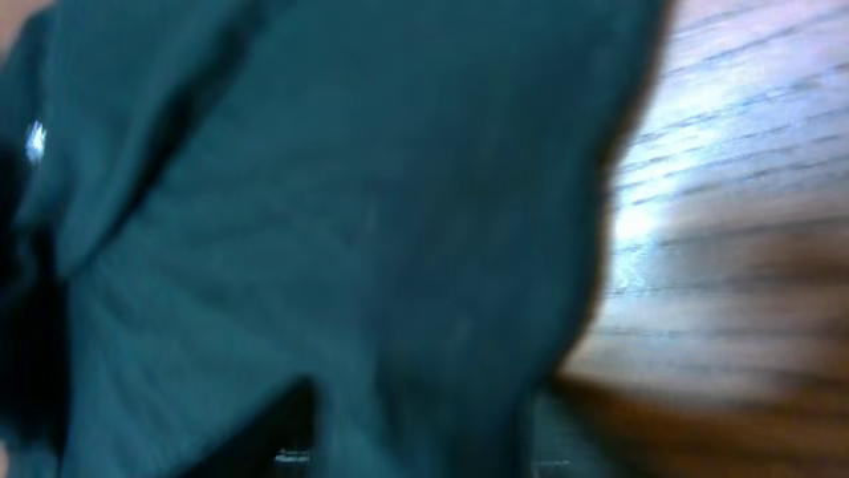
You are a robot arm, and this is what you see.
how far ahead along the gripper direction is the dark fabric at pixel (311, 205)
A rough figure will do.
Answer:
~7 centimeters
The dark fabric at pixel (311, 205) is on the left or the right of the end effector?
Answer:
left
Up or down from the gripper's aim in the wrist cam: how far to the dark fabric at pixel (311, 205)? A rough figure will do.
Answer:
up by 2 centimeters
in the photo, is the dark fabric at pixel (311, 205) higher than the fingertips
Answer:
yes
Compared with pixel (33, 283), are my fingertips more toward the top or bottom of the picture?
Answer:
bottom
